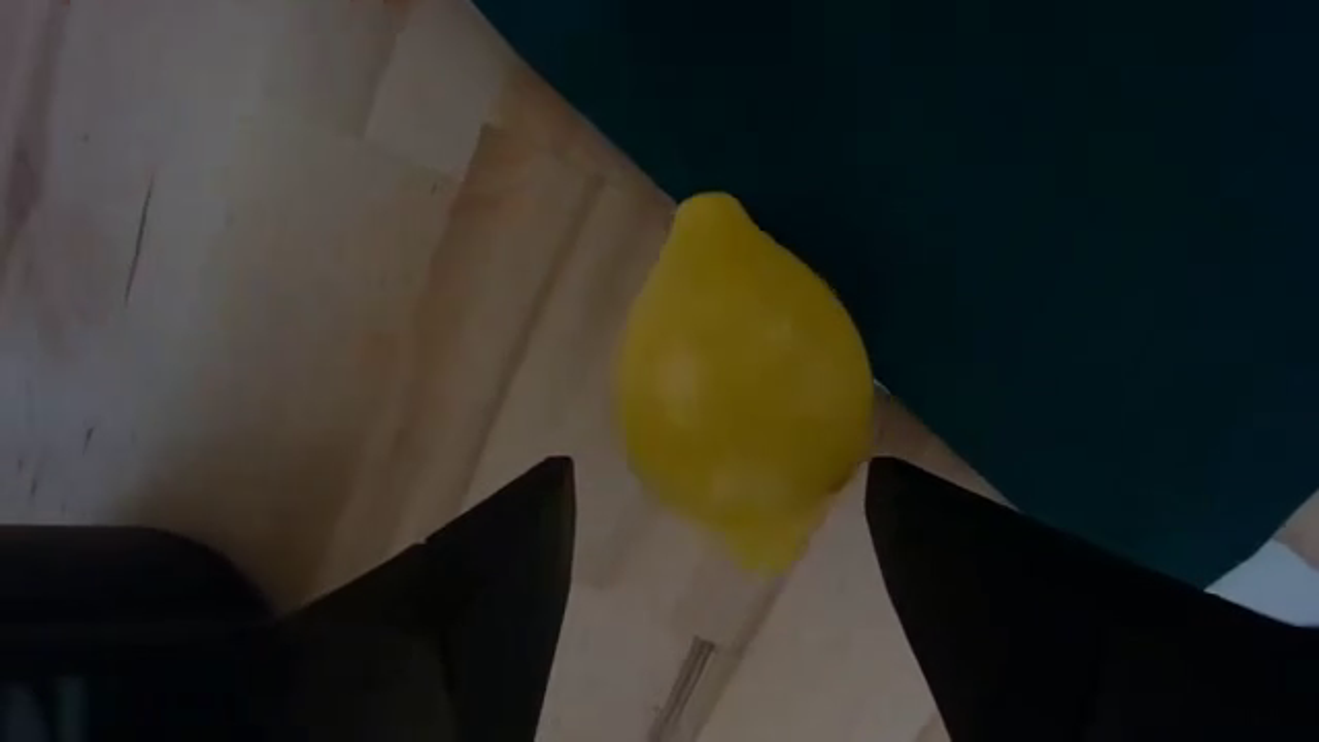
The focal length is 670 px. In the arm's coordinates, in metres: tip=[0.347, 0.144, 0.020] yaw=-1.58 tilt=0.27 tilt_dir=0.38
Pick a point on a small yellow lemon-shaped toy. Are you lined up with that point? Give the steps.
Small yellow lemon-shaped toy: pixel (742, 382)
Spot straight below the gripper: (726, 494)
Offset right in the picture ≈ 0.003 m
Offset up in the picture ≈ 0.019 m
Picture right, in the arm's axes = (cos(yaw), sin(yaw)) = (cos(-1.58), sin(-1.58)) = (-0.009, -1.000)
Picture up, in the arm's axes = (-sin(yaw), cos(yaw)) = (1.000, -0.009)
Move = offset right · picture right + offset up · picture up = 0.003 · (-0.009, -1.000) + 0.019 · (1.000, -0.009) = (0.019, -0.003) m
Target = tip + move = (0.347, 0.144) + (0.019, -0.003) = (0.366, 0.141) m
Length of the move = √(0.019² + (-0.003)²) = 0.019 m
Lined up (within 0.02 m)? 0.019 < 0.02, so yes
